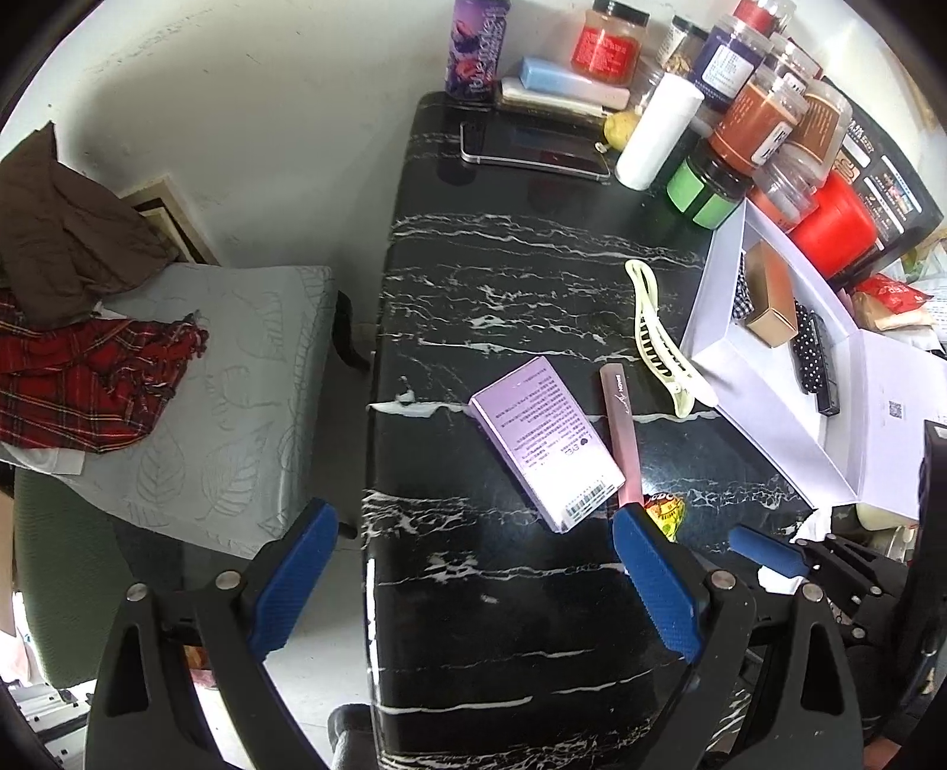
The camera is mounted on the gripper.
the purple box at (527, 413) z distance from camera = 19.6 cm.
the purple box at (527, 413) end-to-end length = 9.0 cm.
